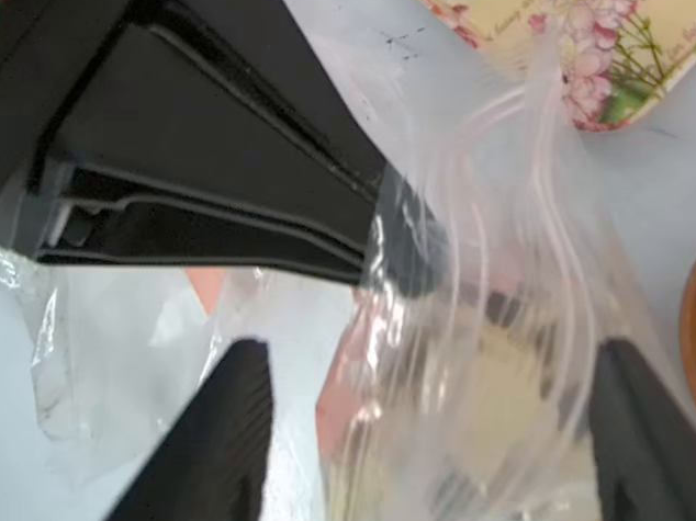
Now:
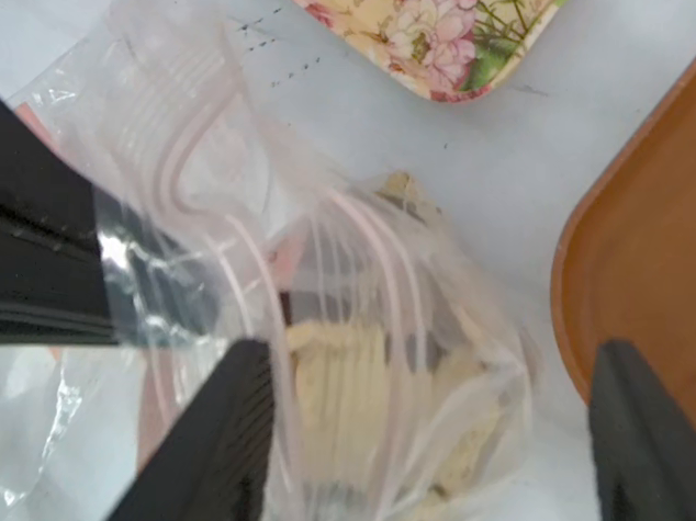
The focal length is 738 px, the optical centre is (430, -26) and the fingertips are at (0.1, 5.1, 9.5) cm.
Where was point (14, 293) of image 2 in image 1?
[322, 217]
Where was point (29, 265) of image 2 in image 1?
[334, 198]
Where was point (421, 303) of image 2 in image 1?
[592, 314]
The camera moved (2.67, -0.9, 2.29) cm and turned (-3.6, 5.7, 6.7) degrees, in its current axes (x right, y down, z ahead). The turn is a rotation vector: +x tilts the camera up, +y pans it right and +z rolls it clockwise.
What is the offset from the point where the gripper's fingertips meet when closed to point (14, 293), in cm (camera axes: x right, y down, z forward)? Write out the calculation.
Same point in image 1: (322, 217)
Lens distortion: small
Without the rotation = (322, 217) rotated by (3.6, -5.7, -6.7) degrees = (275, 186)
Shift in x = 275 − 14 = 261 px
Pixels from centre = 275 − 430 = -155 px
Depth = (focal length × move right − pixels from centre × move ahead) ÷ shift = (738 × 2.67 − (-155) × 2.29) ÷ 261 = (1970.46 − (-354.95)) ÷ 261 = 2325.41 ÷ 261 = 8.9 cm
Right of the camera ≈ -5.0 cm
Down from the camera ≈ 3.6 cm
Offset = (right, down, depth) − fingertips = (-5.0, 3.6, 8.9) − (0.1, 5.1, 9.5) = (-5.1, -1.5, -0.6) cm
Between the fingers? no
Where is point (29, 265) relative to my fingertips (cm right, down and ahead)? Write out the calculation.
Same point in image 1: (334, 198)
Lens distortion: small
Without the rotation = (334, 198) rotated by (3.6, -5.7, -6.7) degrees = (285, 165)
Shift in x = 285 − 29 = 256 px
Pixels from centre = 285 − 430 = -145 px
Depth = (focal length × move right − pixels from centre × move ahead) ÷ shift = (738 × 2.67 − (-145) × 2.29) ÷ 256 = (1970.46 − (-332.05)) ÷ 256 = 2302.51 ÷ 256 = 9.0 cm
Right of the camera ≈ -4.9 cm
Down from the camera ≈ 3.3 cm
Offset = (right, down, depth) − fingertips = (-4.9, 3.3, 9.0) − (0.1, 5.1, 9.5) = (-5.0, -1.8, -0.5) cm
Between the fingers? maybe
